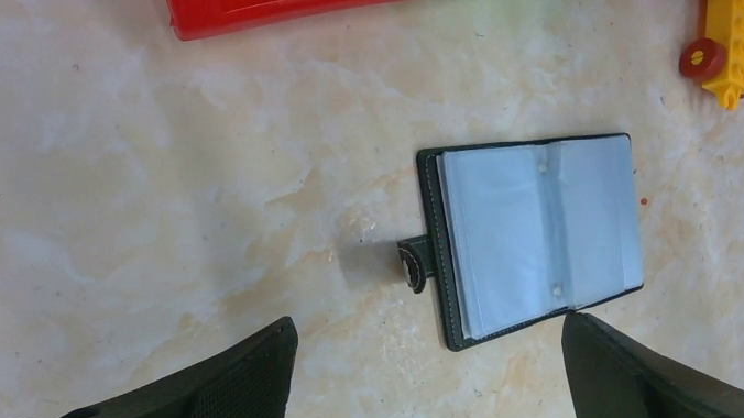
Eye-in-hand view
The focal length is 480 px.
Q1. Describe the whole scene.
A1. Two dark gripper fingers reach in from the bottom edge over a beige, marbled surface. An open dark holder with stitched edges and clear plastic sleeves lies to the right of the middle. Part of a red object is at the top, and part of a yellow toy with a red wheel-like piece is in the top right corner.

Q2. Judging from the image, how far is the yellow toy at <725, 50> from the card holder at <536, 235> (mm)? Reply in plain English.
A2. Somewhere around 203 mm.

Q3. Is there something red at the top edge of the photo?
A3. Yes, part of a red object shows at the top edge.

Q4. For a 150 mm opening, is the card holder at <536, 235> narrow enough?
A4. Yes

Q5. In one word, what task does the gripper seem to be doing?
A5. Grasping

